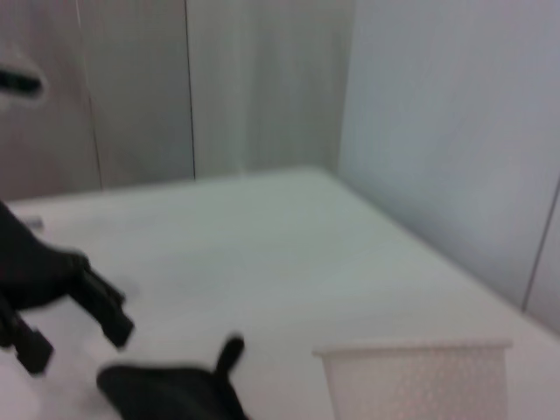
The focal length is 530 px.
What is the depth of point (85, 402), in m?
0.399
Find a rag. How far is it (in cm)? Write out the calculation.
Position in the image: (167, 388)
Endpoints: (97, 385), (228, 377)
Size in pixels = √((228 - 97)² + (385 - 377)²) = 131 px
Actual size ≈ 9.5 cm
Depth = focal length × actual size / size in pixels = 530 × 9.5 / 131 = 38.4 cm
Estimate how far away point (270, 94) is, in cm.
134.3
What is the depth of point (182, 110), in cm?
189.0
